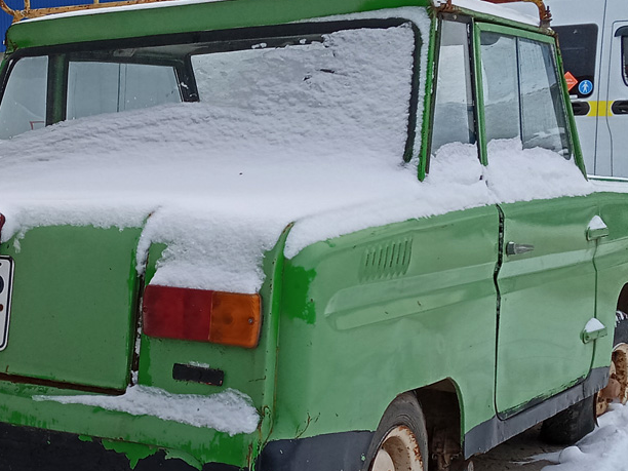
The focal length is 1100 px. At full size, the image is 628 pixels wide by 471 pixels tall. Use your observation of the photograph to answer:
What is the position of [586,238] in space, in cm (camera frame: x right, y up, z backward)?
(104, -1, -433)

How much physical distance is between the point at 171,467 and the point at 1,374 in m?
0.58

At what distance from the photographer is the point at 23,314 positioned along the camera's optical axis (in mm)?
2827

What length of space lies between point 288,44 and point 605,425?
262cm

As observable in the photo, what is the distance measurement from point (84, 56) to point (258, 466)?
1.84 m

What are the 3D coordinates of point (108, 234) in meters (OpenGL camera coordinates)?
(-0.52, 0.00, -2.77)

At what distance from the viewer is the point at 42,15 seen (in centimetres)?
401

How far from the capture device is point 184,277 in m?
2.63

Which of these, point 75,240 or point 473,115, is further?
point 473,115

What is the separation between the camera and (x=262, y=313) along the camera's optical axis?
8.38ft

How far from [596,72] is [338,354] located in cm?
1058

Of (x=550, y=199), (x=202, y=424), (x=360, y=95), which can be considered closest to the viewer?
(x=202, y=424)

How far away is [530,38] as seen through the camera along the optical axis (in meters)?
4.21

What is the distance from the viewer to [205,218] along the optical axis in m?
2.70

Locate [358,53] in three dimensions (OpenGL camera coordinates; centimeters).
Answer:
(14, 56, -343)

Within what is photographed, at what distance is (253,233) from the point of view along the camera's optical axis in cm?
262

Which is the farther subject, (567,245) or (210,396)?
(567,245)

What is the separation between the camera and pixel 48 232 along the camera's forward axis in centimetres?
283

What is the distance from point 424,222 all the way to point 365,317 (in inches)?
16.1

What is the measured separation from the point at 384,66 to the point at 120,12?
0.96 m

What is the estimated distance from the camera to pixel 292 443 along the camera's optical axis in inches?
102

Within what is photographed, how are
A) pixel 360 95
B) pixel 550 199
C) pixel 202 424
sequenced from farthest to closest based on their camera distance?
pixel 550 199 → pixel 360 95 → pixel 202 424

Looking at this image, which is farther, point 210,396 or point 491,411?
point 491,411
